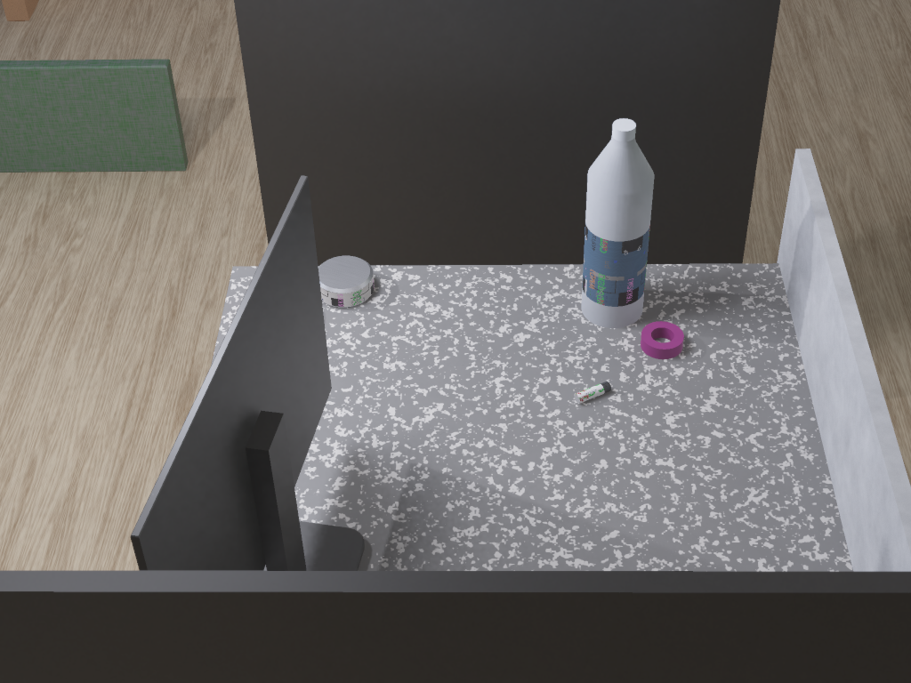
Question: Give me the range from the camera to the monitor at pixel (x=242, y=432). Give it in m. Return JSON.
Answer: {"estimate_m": 1.44}

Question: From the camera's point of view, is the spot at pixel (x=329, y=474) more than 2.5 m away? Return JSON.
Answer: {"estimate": false}

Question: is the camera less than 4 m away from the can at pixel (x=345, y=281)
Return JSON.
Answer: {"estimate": true}

